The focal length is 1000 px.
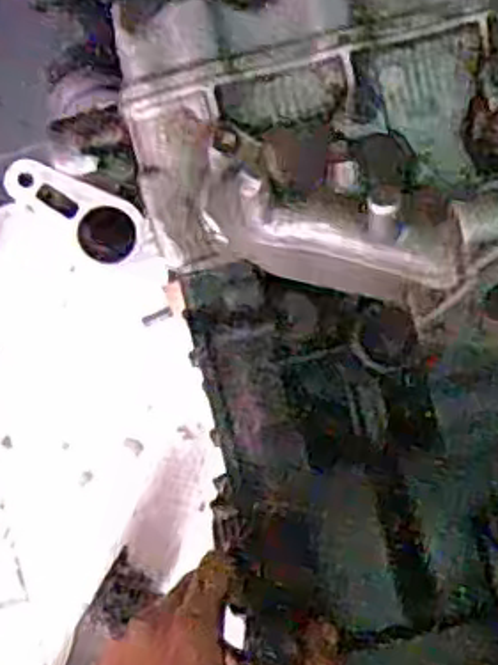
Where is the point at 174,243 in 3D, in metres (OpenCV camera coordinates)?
(-0.039, -0.046, 0.525)

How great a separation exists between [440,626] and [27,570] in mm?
339

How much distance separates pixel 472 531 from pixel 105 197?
0.261 m

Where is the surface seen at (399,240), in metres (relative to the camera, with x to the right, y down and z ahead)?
(0.066, -0.040, 0.436)

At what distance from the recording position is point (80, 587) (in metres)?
0.726

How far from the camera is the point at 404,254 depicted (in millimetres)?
438

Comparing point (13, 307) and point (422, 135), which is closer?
point (422, 135)

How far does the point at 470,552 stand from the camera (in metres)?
0.520

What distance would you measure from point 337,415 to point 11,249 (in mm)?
395

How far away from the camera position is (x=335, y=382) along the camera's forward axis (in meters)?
0.525

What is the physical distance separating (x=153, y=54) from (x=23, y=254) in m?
0.332

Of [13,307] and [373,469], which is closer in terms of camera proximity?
[373,469]

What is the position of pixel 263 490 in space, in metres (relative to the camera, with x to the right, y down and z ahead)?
(0.008, 0.083, 0.525)

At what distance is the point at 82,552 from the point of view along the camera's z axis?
28.83 inches

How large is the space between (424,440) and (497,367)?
0.054 m

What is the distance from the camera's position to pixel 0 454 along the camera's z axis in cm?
76.3

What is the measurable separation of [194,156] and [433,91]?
0.420 feet

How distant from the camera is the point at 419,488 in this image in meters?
0.521

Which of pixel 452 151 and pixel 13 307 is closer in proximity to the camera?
pixel 452 151

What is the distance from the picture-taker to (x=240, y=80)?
1.689 ft

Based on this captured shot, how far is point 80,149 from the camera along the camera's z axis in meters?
0.553
